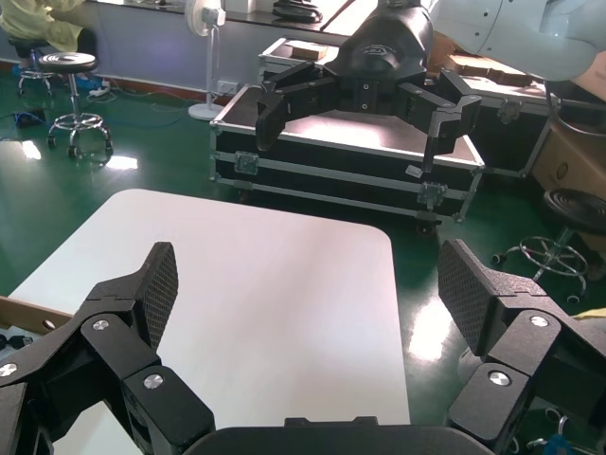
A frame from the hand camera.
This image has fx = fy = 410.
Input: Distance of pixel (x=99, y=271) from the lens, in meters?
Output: 0.652 m
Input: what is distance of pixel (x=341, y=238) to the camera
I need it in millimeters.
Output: 793 mm
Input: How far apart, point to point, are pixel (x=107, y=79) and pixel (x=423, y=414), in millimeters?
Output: 3690 mm
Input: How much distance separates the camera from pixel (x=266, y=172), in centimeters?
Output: 201.7 cm
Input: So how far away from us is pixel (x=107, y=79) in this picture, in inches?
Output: 142.9 in
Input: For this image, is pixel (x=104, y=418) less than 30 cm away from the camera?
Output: nope
